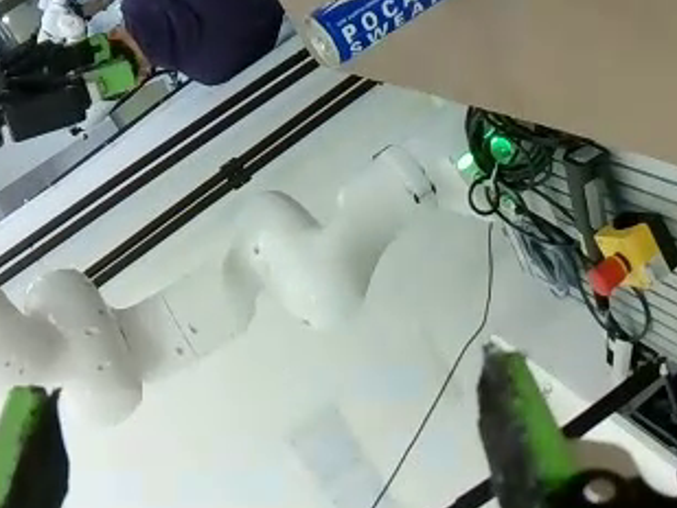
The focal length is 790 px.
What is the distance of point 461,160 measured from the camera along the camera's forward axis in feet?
3.592

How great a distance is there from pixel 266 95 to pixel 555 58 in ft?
3.872

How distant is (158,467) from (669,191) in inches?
41.63

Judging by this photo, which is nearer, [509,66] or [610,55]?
[610,55]

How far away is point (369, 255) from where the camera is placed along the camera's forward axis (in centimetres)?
108.2

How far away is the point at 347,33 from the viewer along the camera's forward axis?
64.7 centimetres

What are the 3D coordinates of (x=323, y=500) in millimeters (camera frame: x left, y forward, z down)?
(24, 1436, 465)

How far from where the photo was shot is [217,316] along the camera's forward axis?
3.419 ft

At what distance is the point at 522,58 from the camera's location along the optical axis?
0.656m

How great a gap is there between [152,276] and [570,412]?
37.13 inches

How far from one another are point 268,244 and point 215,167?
2.480 ft

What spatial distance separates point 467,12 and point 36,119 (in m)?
0.392

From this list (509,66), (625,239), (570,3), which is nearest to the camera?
(570,3)

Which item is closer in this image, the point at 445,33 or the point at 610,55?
the point at 610,55

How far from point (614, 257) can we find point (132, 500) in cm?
101.2

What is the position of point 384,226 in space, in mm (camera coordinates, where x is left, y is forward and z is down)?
(-64, 1096, -38)

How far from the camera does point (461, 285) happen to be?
1.525m

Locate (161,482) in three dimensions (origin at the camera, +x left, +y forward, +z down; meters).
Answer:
(0.333, 1.447, 0.445)

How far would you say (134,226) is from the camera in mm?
1741

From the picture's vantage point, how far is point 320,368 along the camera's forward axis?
4.905 ft

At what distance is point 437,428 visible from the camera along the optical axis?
1445 millimetres

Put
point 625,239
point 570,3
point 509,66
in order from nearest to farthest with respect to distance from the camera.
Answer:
point 570,3
point 509,66
point 625,239
